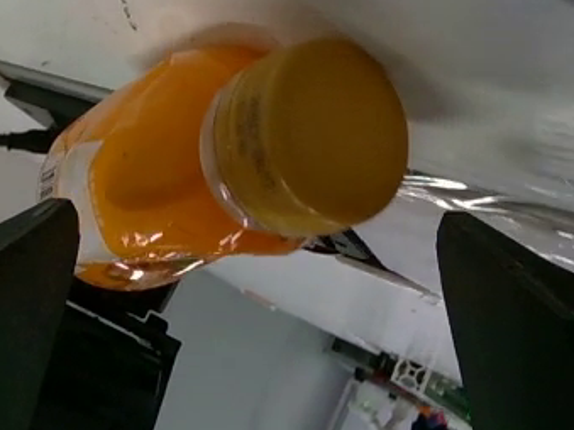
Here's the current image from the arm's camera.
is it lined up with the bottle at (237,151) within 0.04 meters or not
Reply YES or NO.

YES

